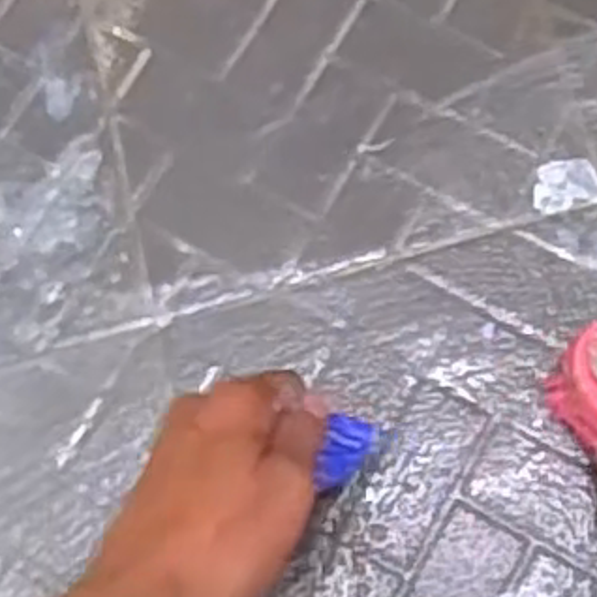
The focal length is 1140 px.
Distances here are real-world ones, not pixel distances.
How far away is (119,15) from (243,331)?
0.20 metres

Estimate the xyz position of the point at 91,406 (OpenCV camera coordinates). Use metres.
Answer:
(-0.104, 0.054, 0.588)

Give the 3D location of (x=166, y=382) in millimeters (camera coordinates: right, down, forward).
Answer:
(-66, 42, 587)

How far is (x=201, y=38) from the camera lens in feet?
2.07

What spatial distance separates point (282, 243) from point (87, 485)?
155 millimetres

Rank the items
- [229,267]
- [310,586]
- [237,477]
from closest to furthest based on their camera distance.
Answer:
[237,477]
[310,586]
[229,267]

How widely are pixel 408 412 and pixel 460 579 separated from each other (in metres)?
0.08

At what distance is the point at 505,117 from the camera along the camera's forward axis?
60.3 cm

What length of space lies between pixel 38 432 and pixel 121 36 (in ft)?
0.72

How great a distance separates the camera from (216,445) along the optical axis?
44.3cm

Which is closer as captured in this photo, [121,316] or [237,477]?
[237,477]

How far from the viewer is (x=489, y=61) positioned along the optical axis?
0.61 meters

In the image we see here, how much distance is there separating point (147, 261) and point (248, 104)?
10.2cm

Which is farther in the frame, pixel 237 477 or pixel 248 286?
pixel 248 286

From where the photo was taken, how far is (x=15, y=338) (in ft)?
1.97

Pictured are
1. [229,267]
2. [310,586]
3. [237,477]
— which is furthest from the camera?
[229,267]

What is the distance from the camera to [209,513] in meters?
0.42

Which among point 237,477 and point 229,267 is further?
point 229,267

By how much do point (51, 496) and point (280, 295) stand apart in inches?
5.88

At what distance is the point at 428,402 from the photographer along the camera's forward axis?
0.57m

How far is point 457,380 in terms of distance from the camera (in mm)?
569

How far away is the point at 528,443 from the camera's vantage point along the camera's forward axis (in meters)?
0.56

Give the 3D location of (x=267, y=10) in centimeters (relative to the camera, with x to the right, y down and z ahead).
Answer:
(-1.7, -16.2, 63.2)
